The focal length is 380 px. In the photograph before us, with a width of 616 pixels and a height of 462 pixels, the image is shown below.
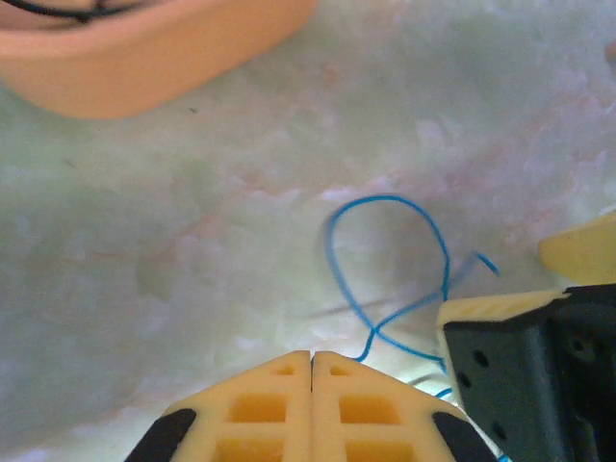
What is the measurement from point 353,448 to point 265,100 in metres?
0.147

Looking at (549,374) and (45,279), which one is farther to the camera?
(45,279)

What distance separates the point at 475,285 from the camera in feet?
0.584

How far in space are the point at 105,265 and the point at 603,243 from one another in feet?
0.660

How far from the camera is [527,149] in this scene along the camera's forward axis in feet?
0.647

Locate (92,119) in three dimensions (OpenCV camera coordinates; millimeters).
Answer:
(-87, -45, 151)

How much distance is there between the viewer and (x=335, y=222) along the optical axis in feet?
0.550

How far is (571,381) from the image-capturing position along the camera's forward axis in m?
0.095

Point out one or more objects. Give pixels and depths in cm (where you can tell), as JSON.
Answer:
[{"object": "orange bin", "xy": [144, 67], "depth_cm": 12.9}, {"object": "blue cable", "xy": [385, 198]}]

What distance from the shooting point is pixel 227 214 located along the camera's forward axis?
158mm

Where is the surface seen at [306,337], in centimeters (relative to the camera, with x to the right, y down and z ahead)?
(-0.1, 4.4, 15.7)

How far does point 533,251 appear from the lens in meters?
0.188

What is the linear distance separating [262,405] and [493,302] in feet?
0.304

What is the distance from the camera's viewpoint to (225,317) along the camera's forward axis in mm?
151

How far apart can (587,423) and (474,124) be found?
14.3 cm

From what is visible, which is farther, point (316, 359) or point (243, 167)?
point (243, 167)

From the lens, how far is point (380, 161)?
177mm

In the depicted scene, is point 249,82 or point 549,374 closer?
point 549,374
